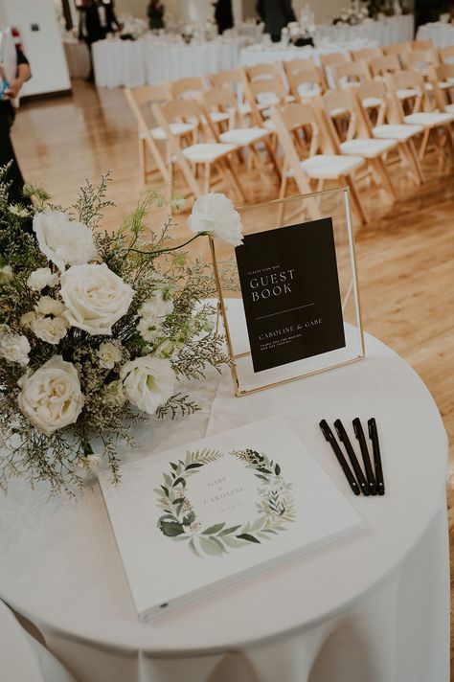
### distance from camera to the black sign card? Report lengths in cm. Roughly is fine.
121

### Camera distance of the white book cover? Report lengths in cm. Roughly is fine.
102

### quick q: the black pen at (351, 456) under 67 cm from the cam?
no

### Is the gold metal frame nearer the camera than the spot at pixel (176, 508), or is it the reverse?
spot at pixel (176, 508)

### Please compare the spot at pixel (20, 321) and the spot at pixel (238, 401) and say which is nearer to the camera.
spot at pixel (20, 321)

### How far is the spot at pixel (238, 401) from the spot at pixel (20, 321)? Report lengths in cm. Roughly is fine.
31

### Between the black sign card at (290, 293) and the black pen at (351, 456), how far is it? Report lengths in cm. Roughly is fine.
25

